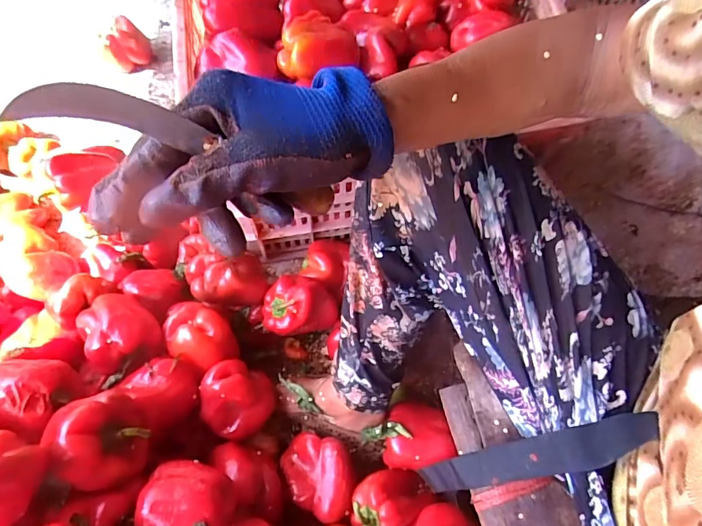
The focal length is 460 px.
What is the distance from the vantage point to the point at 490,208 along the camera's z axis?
0.366 metres

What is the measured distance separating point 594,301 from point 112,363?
536 millimetres

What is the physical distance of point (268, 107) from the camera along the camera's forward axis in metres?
0.233

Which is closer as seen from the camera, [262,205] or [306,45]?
[262,205]

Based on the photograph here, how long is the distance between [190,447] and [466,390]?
34.6 centimetres

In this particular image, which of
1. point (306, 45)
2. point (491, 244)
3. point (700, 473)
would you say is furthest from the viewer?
point (306, 45)

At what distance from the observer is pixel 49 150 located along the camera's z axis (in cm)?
77.6

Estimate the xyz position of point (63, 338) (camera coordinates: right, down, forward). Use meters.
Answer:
(-0.392, 0.103, 0.627)

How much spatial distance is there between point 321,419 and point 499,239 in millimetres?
356

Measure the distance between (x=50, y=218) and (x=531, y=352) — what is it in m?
0.787

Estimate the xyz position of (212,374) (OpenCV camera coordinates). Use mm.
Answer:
(-168, 136, 560)

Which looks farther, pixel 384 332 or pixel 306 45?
pixel 306 45

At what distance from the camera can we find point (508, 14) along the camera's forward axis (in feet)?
2.104

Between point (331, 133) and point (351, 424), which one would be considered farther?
point (351, 424)

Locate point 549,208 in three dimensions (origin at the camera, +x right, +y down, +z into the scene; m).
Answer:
(0.162, -0.045, 0.376)

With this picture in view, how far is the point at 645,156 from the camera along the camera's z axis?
0.846 metres

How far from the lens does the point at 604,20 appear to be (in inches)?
12.34

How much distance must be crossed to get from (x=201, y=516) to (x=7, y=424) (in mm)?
222

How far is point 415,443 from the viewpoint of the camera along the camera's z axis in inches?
22.42

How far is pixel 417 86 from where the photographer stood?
10.68 inches

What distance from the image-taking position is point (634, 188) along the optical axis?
0.839m

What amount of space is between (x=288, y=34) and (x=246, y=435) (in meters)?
0.507

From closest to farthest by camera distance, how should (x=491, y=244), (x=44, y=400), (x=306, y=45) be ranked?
(x=491, y=244)
(x=44, y=400)
(x=306, y=45)
